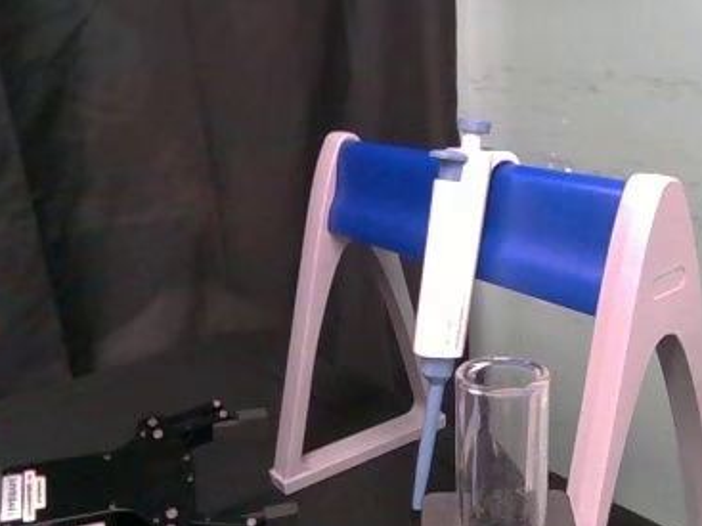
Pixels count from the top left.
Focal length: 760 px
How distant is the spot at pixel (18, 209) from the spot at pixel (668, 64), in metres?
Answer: I'd say 0.662 metres.
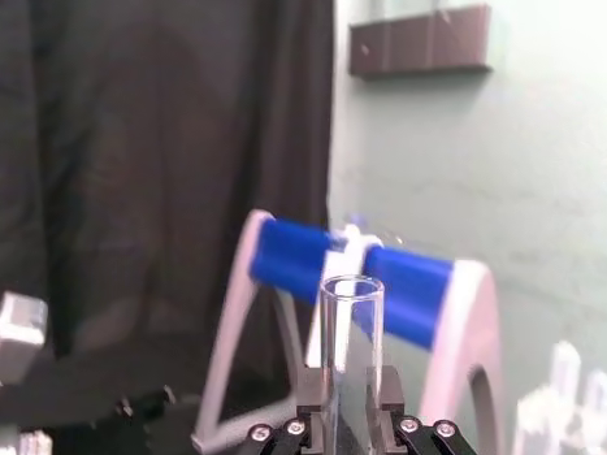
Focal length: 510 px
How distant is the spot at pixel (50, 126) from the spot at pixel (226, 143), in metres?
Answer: I'd say 0.287 metres.
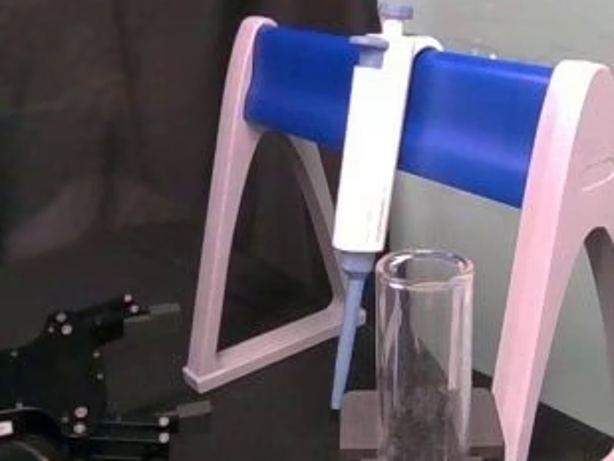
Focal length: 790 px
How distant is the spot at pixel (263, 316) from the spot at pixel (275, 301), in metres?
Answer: I'd say 0.028 metres.
